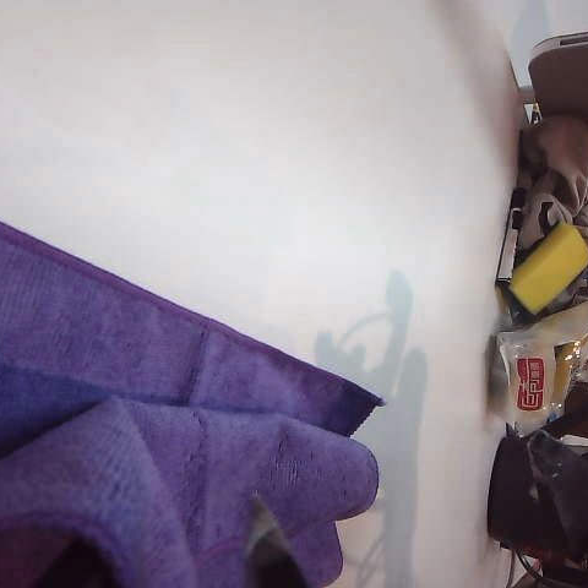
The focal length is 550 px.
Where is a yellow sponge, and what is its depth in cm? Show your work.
Location: (551, 267)
Endpoints: (531, 249), (568, 286)
Size in the image = sqrt((568 - 531)^2 + (286 - 249)^2) = 52 px
Physical size: about 7.0 cm
Depth = focal length * physical size / size in the image = 550 * 7.0 / 52 = 74.0 cm
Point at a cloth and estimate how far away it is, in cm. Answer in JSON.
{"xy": [21, 342], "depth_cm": 16.5}
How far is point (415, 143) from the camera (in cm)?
43.4
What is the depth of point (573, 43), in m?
0.610
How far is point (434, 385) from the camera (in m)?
0.526
